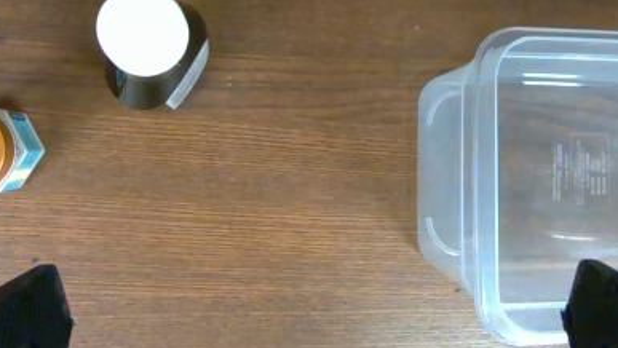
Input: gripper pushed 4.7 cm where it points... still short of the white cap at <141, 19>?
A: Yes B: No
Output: A: Yes
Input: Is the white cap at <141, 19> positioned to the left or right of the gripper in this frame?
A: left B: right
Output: A: left
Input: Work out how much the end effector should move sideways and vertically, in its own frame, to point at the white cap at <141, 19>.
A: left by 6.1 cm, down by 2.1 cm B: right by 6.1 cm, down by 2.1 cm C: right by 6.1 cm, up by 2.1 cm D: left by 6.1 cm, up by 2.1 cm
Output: D: left by 6.1 cm, up by 2.1 cm
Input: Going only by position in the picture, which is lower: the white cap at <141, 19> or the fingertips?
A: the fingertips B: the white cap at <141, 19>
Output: A: the fingertips
